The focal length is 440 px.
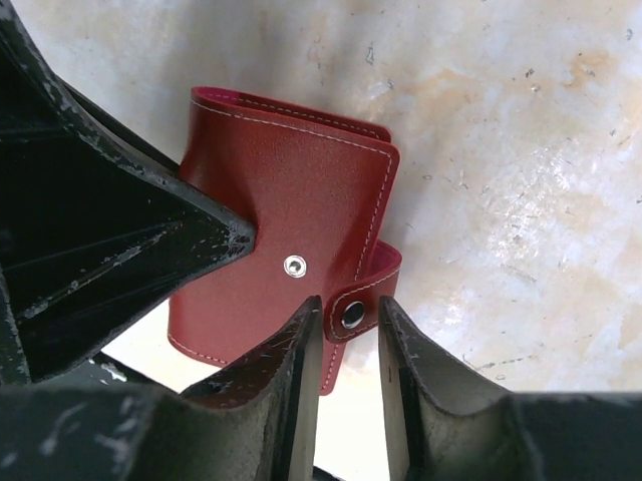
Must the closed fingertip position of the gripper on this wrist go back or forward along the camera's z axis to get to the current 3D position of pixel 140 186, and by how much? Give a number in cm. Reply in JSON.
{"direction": "back", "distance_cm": 3.7}

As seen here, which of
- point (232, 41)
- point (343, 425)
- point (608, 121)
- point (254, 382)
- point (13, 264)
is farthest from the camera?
point (343, 425)

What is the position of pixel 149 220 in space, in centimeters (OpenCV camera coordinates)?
(-4.5, -0.5, 12.1)

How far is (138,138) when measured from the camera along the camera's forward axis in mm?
144

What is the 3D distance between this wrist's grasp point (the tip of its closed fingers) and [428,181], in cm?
5.3

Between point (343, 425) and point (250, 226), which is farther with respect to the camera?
point (343, 425)

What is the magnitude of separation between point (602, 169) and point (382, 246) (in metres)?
0.083

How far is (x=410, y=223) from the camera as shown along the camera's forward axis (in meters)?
0.165

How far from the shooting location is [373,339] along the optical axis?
186 mm

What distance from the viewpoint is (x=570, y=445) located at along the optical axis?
29mm

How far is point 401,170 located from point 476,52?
47mm

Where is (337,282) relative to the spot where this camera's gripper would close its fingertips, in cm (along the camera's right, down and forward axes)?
(-0.4, -0.6, 1.2)

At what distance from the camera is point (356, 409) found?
199mm

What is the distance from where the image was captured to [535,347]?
0.557ft

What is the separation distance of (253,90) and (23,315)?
0.335 ft

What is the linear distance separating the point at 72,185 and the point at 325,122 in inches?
3.30

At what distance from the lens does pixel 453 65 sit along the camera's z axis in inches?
5.66

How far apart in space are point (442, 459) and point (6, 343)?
91 mm

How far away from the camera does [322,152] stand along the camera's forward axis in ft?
0.474

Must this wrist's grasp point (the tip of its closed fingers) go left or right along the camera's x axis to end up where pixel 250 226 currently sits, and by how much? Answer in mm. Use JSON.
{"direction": "left", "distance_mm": 35}

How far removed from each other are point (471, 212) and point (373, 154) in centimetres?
4.7

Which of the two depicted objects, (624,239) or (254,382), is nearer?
(254,382)

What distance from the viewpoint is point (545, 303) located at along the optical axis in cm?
16.3

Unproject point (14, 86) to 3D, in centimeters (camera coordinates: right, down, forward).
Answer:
(-5.1, -2.6, 7.8)

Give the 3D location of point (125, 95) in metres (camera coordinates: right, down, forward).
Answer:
(-0.074, -0.056, 0.174)

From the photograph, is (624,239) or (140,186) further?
(624,239)

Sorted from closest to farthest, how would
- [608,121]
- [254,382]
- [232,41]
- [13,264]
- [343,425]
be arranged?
1. [254,382]
2. [13,264]
3. [608,121]
4. [232,41]
5. [343,425]
